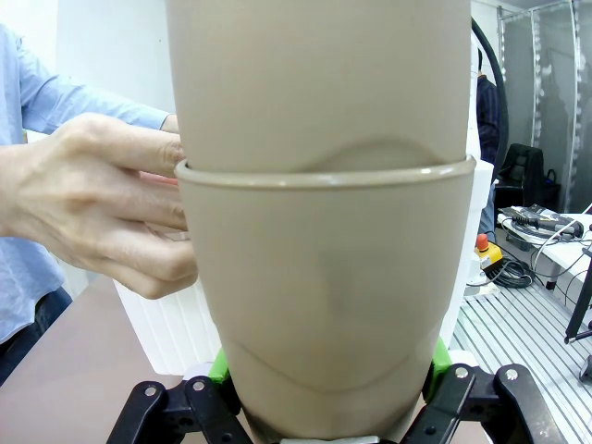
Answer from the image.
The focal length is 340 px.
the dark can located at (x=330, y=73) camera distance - Not found
